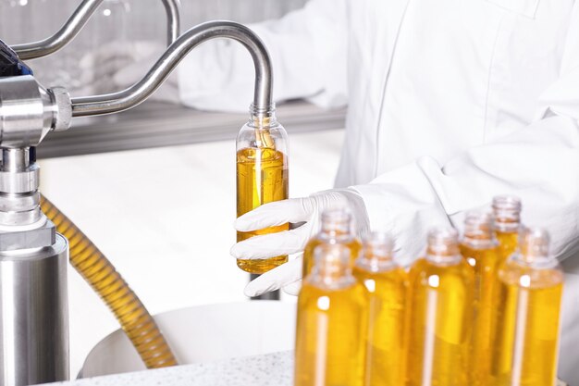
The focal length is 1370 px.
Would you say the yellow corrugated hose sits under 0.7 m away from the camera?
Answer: no
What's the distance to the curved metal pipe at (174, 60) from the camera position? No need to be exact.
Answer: approximately 1.2 m
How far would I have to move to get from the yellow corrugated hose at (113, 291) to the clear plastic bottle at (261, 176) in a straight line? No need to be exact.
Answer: approximately 0.2 m
